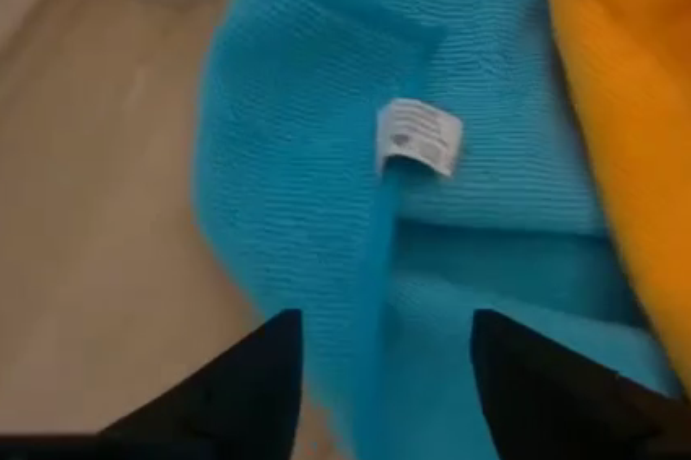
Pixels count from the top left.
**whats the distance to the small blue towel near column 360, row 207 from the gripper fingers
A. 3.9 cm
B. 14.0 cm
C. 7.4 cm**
A

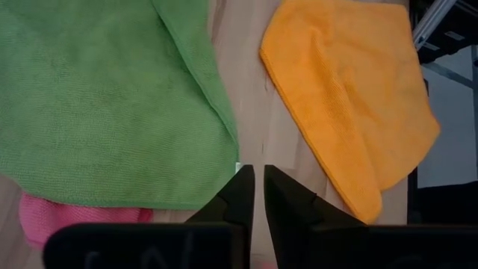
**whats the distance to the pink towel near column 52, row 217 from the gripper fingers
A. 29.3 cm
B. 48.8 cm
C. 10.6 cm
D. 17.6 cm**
D

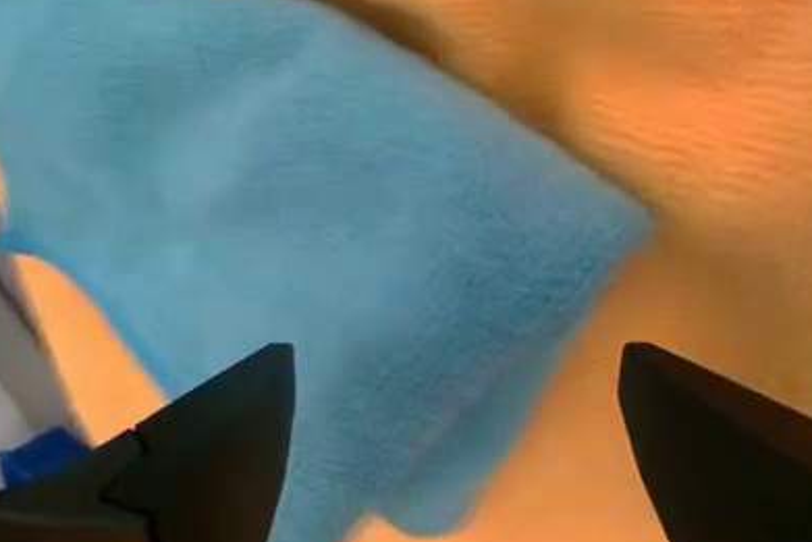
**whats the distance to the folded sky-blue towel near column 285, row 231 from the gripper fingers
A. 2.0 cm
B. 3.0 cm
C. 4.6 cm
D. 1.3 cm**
C

